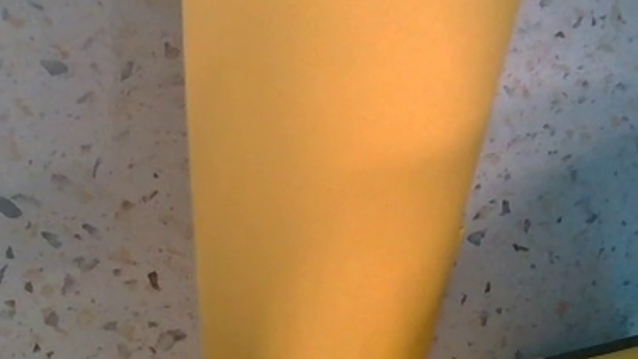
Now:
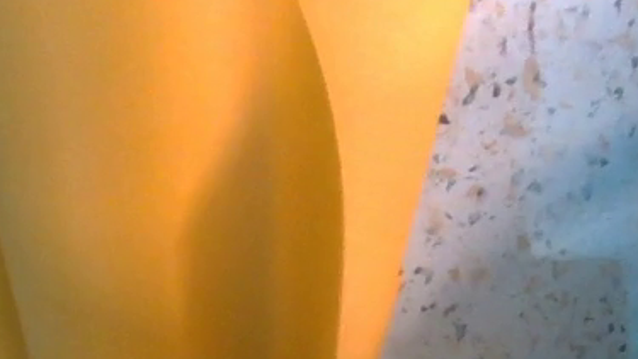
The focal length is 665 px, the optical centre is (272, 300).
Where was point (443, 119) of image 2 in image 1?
[559, 34]
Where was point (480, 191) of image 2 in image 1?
[585, 82]
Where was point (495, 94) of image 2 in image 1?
[593, 24]
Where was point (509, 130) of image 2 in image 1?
[602, 47]
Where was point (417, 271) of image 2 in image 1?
[546, 126]
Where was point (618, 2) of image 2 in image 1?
out of view
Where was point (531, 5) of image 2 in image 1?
out of view
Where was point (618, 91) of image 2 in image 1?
out of view
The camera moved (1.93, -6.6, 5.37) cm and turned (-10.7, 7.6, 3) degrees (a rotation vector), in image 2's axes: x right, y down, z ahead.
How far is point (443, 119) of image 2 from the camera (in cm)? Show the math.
In image 1: (559, 34)
Lens distortion: small
Corrected for the turn = (559, 34) rotated by (10.7, -7.6, -3) degrees = (464, -120)
Parallax in y = -120 - 119 = -239 px
Pixels from centre = -120 - 300 = -420 px
Depth = (focal length * move down - pixels from centre * move ahead) / parallax = (665 * (-6.6) - (-420) * 5.37) / (-239) = (-4389 - (-2255.4)) / (-239) = -2133.6 / (-239) = 8.9 cm
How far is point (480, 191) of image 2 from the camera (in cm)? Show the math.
In image 1: (585, 82)
Lens distortion: small
Corrected for the turn = (585, 82) rotated by (10.7, -7.6, -3) degrees = (489, -65)
Parallax in y = -65 - 191 = -256 px
Pixels from centre = -65 - 300 = -365 px
Depth = (focal length * move down - pixels from centre * move ahead) / parallax = (665 * (-6.6) - (-365) * 5.37) / (-256) = (-4389 - (-1960.05)) / (-256) = -2428.95 / (-256) = 9.5 cm
